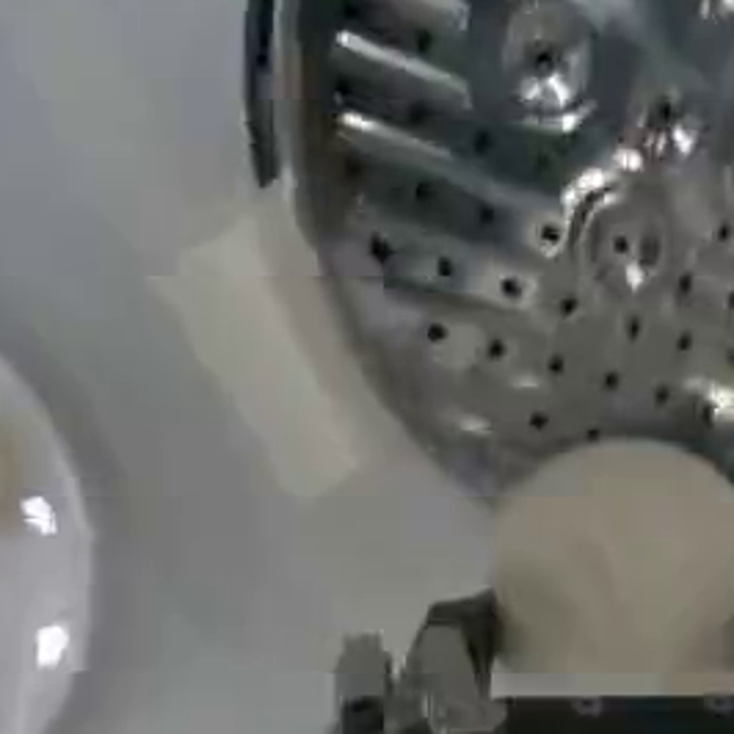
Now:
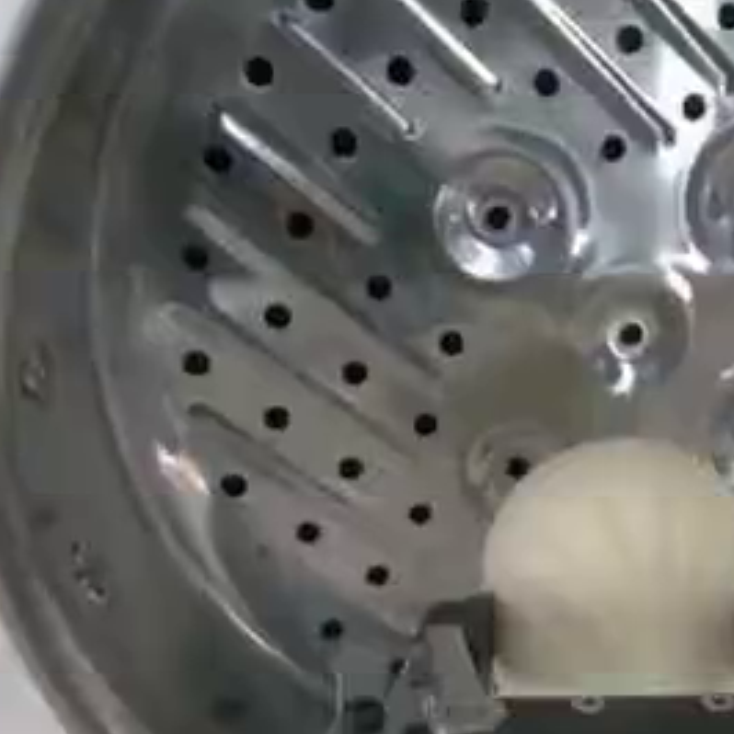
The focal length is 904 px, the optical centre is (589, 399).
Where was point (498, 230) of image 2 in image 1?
[545, 68]
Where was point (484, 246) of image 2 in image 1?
[544, 83]
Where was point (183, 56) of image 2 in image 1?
[304, 15]
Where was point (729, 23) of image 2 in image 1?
out of view
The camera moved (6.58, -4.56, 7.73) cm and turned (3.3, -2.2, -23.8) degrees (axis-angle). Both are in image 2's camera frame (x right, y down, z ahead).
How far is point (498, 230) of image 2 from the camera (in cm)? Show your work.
Same point in image 1: (545, 68)
Lens distortion: small
With the camera's turn undone = (545, 68) rotated by (-3.3, 2.2, 23.8) degrees = (704, 141)
Parallax in x = 704 − 498 = 206 px
Pixels from centre = 704 − 589 = 115 px
Depth = (focal length × move right − pixels from centre × move ahead) / parallax = (904 × 6.58 − 115 × 7.73) / 206 = (5948.32 − 888.95) / 206 = 5059.37 / 206 = 24.6 cm
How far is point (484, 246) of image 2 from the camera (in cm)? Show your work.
Same point in image 1: (544, 83)
Lens distortion: small
With the camera's turn undone = (544, 83) rotated by (-3.3, 2.2, 23.8) degrees = (697, 154)
Parallax in x = 697 − 484 = 213 px
Pixels from centre = 697 − 589 = 108 px
Depth = (focal length × move right − pixels from centre × move ahead) / parallax = (904 × 6.58 − 108 × 7.73) / 213 = (5948.32 − 834.84) / 213 = 5113.48 / 213 = 24.0 cm
